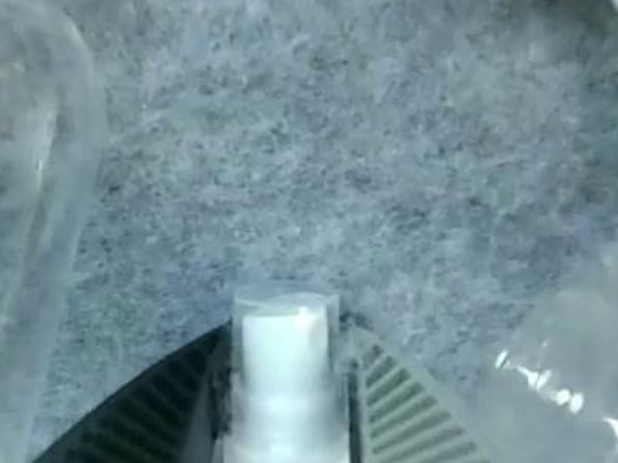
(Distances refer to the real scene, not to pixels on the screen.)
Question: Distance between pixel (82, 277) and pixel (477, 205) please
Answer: 7cm

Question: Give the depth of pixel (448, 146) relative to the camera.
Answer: 12cm

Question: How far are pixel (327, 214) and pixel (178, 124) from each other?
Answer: 3cm

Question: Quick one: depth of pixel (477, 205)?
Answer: 12cm

